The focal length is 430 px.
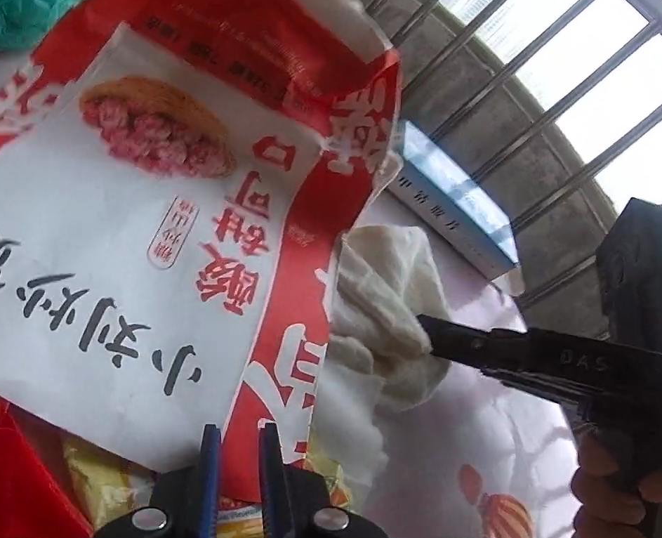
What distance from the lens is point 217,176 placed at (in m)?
0.165

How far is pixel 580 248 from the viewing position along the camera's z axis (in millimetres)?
856

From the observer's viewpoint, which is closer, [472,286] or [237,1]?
[237,1]

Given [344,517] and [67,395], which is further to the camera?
[67,395]

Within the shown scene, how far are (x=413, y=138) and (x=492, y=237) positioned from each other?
9.6 centimetres

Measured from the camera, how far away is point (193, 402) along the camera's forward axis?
0.118 meters

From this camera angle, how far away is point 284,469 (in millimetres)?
93

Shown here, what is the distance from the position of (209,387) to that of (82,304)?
4.6 cm

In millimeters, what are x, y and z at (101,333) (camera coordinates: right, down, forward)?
(-65, 17, 109)

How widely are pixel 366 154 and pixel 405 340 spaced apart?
0.275 ft

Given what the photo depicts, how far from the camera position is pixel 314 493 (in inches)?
3.39

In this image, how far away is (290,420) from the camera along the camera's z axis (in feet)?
0.451

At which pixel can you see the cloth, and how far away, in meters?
(380,307), 0.193 meters

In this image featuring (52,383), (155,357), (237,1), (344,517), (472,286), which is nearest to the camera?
(344,517)

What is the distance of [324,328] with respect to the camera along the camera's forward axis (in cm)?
16.6

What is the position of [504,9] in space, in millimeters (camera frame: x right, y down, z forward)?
(459, -647, 869)

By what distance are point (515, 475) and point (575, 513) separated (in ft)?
0.397

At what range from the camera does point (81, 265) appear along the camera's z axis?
114mm

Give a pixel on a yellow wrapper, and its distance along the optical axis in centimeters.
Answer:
[106, 483], 9.2 centimeters
